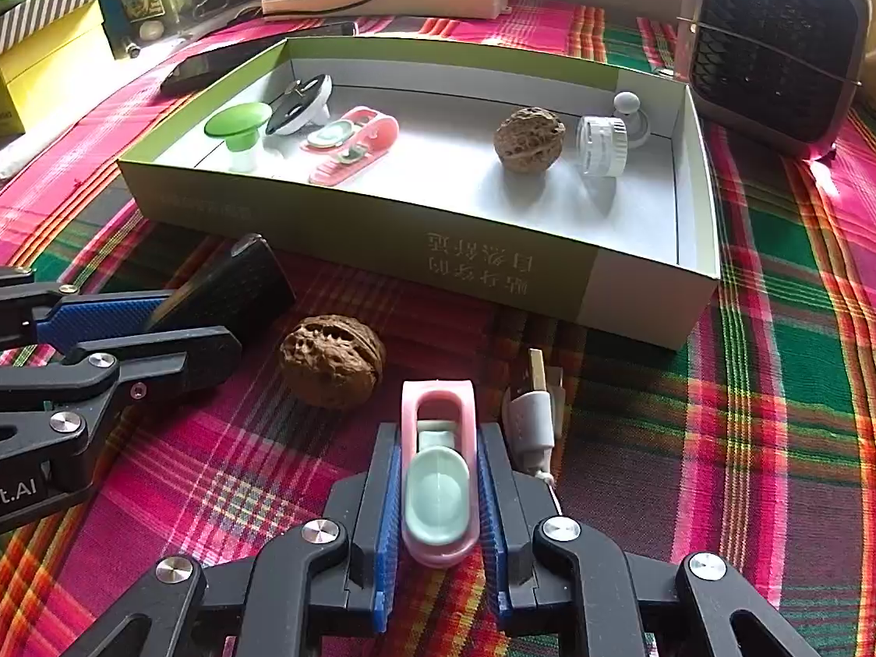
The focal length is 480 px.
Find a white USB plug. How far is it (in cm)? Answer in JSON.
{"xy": [533, 409], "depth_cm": 11.7}
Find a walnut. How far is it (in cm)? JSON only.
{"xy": [333, 361], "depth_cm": 12.1}
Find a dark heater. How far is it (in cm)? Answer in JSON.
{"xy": [775, 37], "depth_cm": 18.0}
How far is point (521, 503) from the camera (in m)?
0.088
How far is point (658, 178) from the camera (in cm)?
20.1
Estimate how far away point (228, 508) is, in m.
0.118
